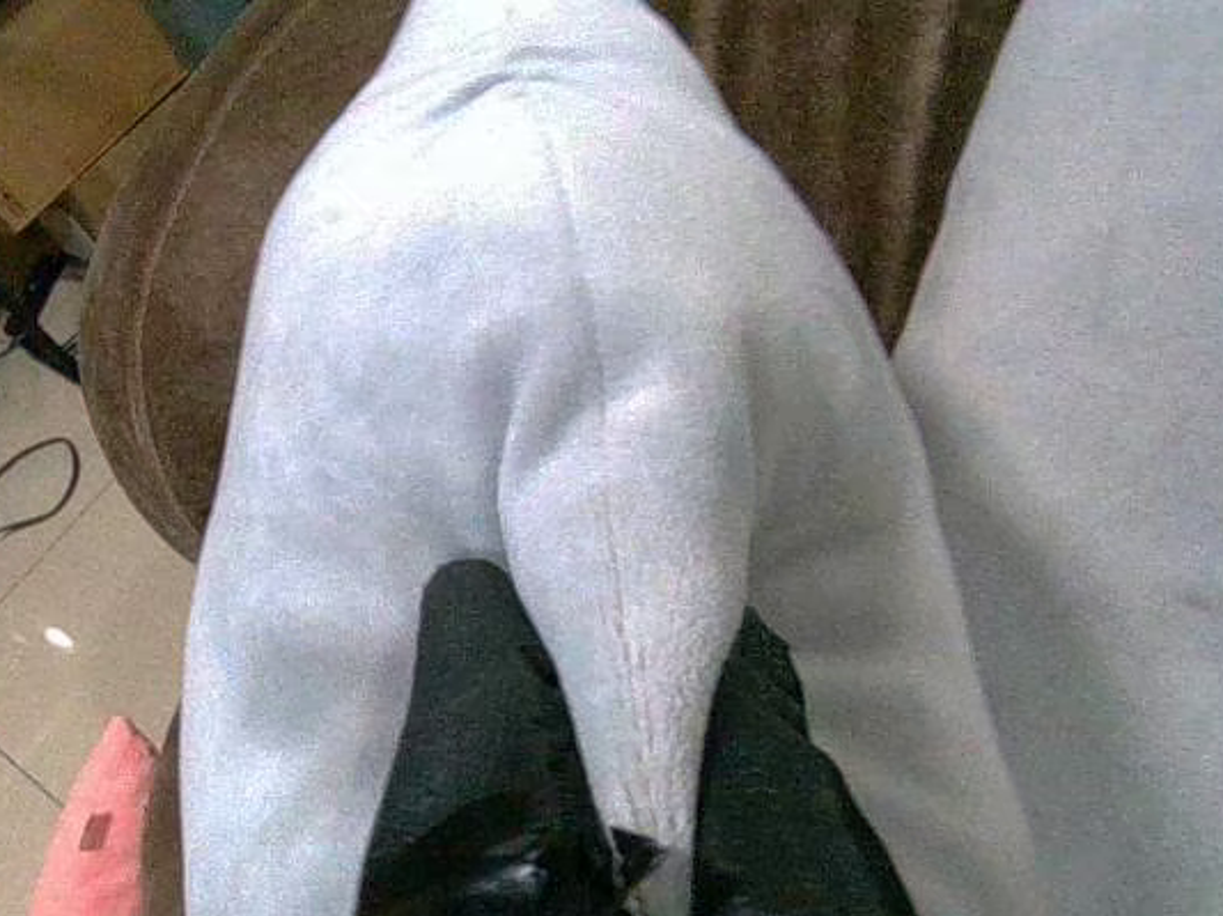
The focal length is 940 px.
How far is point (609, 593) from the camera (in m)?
0.067
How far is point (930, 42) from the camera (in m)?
0.393
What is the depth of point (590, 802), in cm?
6.0
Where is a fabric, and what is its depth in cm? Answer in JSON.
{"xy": [563, 345], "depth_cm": 8.0}
